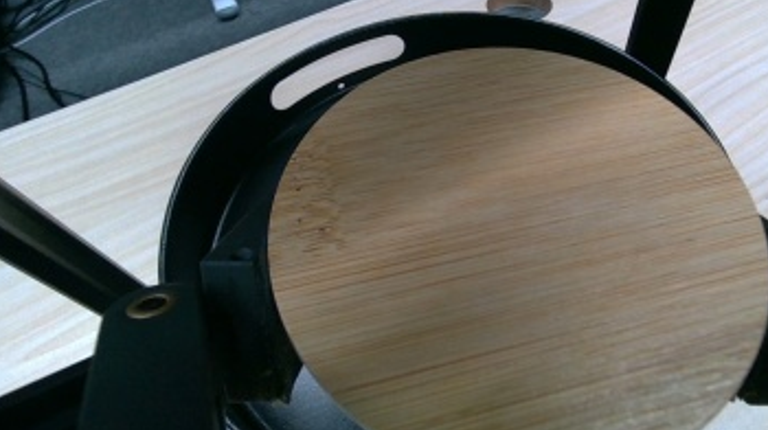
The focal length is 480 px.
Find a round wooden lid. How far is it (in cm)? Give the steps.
Location: (518, 251)
Endpoints: (270, 244), (764, 244)
Span in pixels = 764 - 270 = 494 px
Physical span: about 7.4 cm
Depth = focal length * physical span / span in pixels = 480 * 7.4 / 494 = 7.2 cm
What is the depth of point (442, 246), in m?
0.070
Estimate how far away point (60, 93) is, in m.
1.329
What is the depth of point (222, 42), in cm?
142.3
